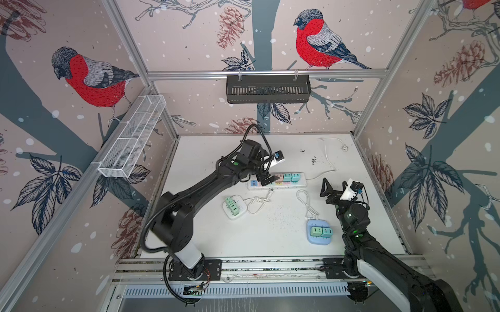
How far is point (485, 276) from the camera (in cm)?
56.0
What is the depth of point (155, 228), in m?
0.47
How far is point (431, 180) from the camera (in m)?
0.71
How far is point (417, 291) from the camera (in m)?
0.43
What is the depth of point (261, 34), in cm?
84.2
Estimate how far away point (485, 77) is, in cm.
52.7
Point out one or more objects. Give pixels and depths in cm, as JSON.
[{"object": "white wire mesh basket", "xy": [128, 141], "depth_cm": 77.8}, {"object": "white power strip cable", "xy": [324, 163], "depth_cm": 108.3}]
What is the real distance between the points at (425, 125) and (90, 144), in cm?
122.6
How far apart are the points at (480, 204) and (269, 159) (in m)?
0.64
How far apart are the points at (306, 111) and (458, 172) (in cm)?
72.0
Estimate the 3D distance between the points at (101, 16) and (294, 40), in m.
0.77
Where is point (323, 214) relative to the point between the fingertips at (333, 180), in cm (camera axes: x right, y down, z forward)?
-2.1, 17.2, 6.6
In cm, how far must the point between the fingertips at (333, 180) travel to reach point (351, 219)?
21.2
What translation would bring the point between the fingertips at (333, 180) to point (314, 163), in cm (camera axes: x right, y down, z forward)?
-0.4, -5.5, 26.4
